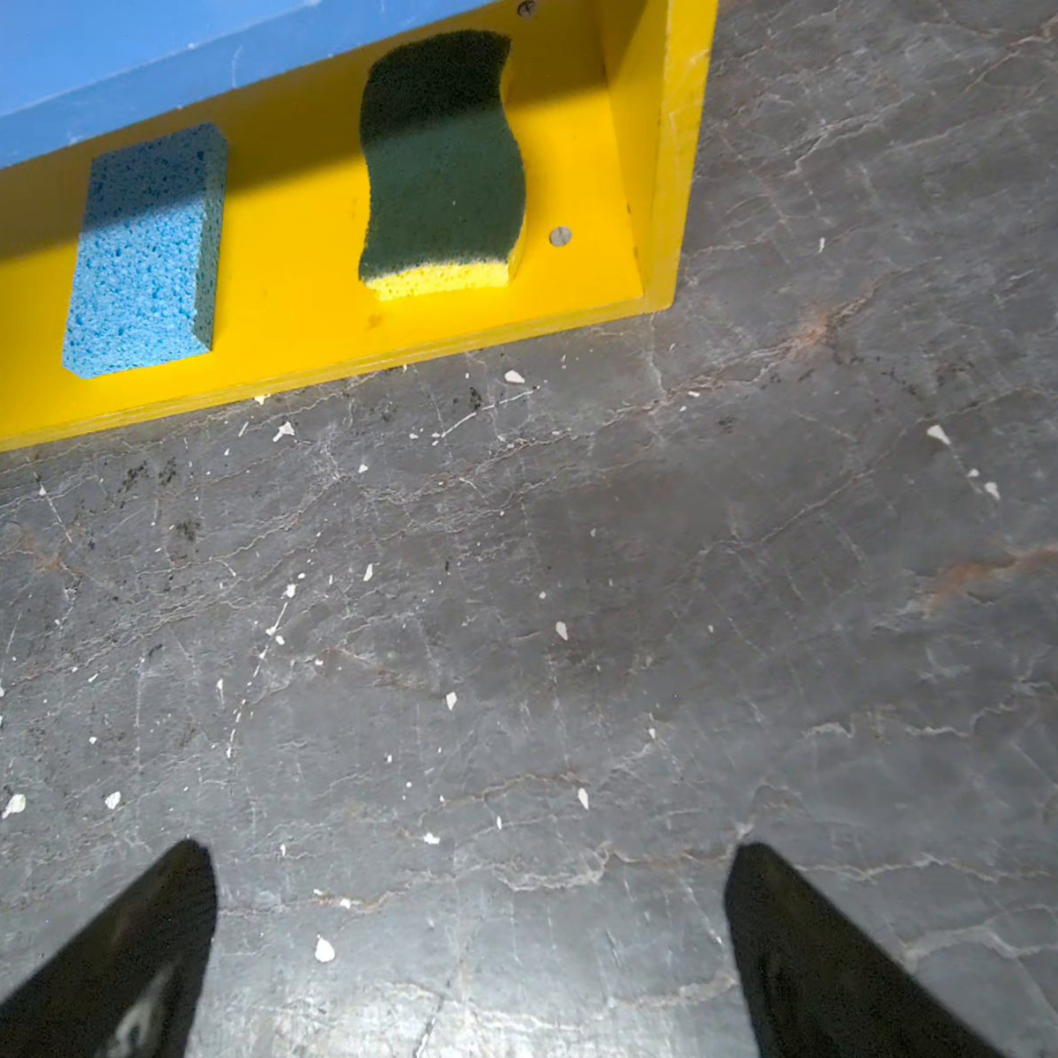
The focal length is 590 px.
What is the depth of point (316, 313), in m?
0.281
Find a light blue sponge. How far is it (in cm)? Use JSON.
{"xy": [142, 302], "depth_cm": 28.8}
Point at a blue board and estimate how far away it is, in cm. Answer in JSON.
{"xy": [12, 78], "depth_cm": 15.5}
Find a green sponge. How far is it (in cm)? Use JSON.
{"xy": [448, 178], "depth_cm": 25.0}
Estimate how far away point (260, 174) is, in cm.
30.8
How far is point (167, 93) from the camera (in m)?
0.150
